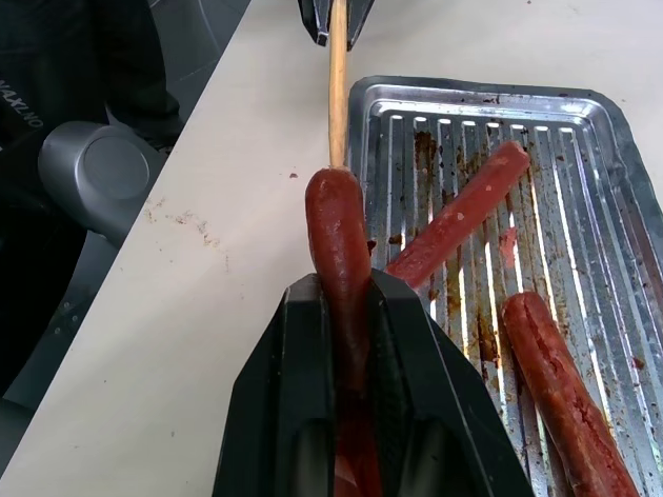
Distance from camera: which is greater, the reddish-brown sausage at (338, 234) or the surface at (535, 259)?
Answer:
surface at (535, 259)
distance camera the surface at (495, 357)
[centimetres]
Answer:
16.0
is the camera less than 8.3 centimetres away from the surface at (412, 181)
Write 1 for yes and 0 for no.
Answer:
0
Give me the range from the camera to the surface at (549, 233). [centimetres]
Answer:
18.8
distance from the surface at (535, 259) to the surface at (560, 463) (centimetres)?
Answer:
8.0
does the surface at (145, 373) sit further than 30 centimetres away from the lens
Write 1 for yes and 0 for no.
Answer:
0
